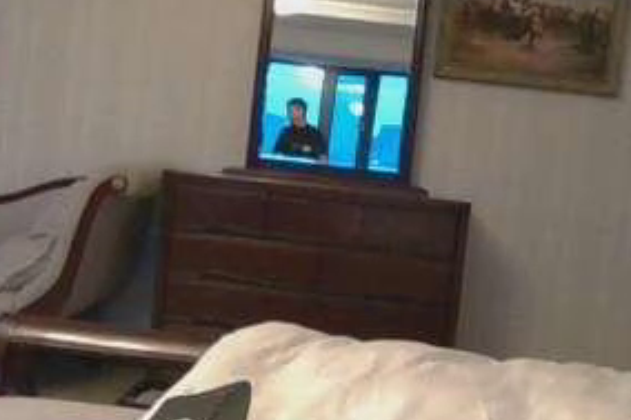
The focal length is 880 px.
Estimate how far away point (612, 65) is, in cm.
378.2
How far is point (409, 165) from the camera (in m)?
3.765
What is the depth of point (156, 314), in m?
3.289
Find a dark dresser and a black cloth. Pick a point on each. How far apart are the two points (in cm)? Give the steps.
Dark dresser: at (338, 258), depth ≈ 327.9 cm
Black cloth: at (303, 141), depth ≈ 374.0 cm
Offset in the image plane ≈ 50.5 cm
Depth offset = 374.0 − 327.9 = 46.1 cm
Distance = √(offset in the image plane² + depth offset²) = √(50.5² + 46.1²) = 68.4 cm
